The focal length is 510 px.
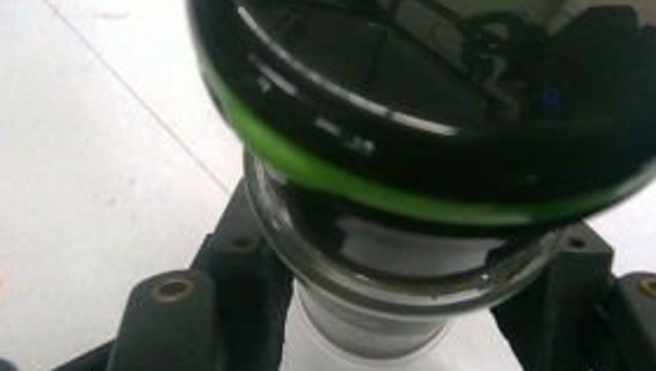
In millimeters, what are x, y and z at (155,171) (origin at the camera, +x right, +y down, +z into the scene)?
(-71, -6, 212)

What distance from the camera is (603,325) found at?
0.234 ft

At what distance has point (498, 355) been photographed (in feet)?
0.54

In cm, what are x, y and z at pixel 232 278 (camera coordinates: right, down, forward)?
(-1.4, 1.4, 7.6)

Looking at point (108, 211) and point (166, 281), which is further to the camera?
point (108, 211)

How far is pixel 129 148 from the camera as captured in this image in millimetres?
219

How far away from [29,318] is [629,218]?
22.3 cm

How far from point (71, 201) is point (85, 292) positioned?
0.04 metres

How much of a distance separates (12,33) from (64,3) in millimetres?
30

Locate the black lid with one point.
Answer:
(465, 59)

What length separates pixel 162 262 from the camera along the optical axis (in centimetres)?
19.3

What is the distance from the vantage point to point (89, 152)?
22.0 cm

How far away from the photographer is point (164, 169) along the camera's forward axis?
212mm

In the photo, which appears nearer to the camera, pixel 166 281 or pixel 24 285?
pixel 166 281

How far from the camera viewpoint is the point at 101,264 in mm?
195

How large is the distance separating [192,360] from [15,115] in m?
0.23

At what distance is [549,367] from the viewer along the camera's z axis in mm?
76

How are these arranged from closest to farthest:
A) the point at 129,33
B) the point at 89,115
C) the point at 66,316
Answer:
the point at 66,316 < the point at 89,115 < the point at 129,33
